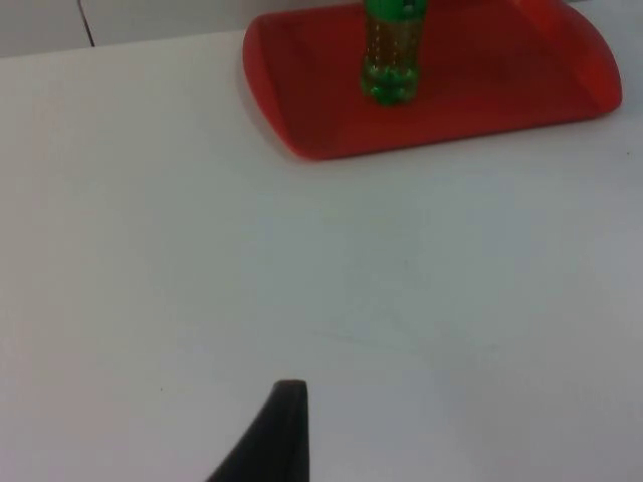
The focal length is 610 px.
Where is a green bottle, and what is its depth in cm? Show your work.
Pixel: (394, 20)
Edges: (366, 51), (418, 52)
Size in the image = √((418 - 366)² + (52 - 51)²) = 52 px
Physical size ≈ 5.0 cm
Depth = focal length · physical size / size in the image = 610 · 5.0 / 52 = 58.7 cm
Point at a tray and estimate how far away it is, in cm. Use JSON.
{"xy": [507, 64], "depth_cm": 68.5}
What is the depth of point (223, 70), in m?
0.680
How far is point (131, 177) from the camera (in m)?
0.570
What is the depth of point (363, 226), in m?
0.535
